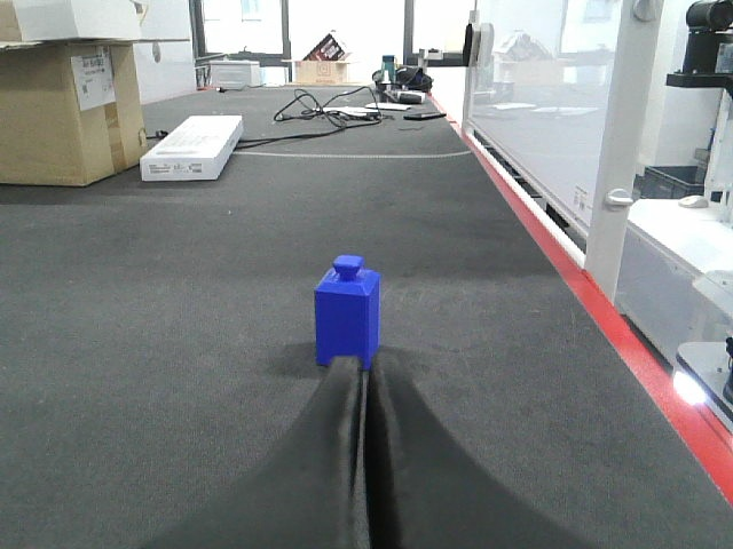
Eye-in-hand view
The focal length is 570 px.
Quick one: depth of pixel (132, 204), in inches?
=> I'd say 37.0 in.
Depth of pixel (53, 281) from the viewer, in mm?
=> The depth is 640 mm.
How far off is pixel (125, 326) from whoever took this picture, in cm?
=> Maybe 54.0 cm.
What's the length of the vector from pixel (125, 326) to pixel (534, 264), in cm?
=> Around 45.5 cm, point to point.
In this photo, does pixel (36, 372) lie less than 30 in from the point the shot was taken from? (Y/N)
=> Y
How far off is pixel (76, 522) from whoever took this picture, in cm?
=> Maybe 32.2 cm.
